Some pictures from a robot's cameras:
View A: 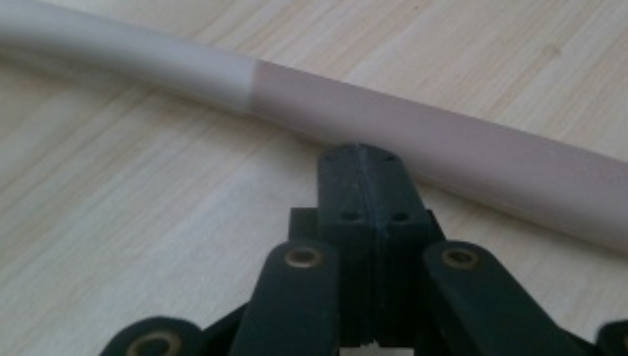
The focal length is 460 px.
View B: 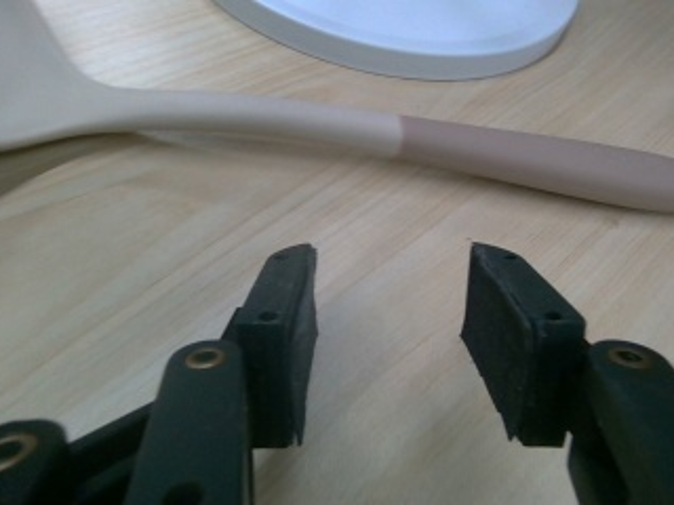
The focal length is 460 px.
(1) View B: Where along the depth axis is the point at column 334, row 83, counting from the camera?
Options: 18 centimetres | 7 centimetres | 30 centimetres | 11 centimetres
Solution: 18 centimetres
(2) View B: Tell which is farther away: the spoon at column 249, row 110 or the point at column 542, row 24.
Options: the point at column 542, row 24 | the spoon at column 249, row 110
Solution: the point at column 542, row 24
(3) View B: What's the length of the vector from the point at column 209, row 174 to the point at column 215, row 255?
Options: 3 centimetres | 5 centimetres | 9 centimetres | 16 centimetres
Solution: 3 centimetres
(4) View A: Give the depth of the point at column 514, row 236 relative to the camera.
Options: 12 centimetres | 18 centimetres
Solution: 12 centimetres
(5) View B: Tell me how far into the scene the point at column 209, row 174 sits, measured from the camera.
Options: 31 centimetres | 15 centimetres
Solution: 15 centimetres
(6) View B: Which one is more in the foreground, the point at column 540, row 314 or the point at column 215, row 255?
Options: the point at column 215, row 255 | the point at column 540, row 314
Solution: the point at column 540, row 314
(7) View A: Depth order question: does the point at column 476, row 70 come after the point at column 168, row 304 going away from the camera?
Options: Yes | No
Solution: Yes
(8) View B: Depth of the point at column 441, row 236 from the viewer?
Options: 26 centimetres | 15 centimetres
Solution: 15 centimetres
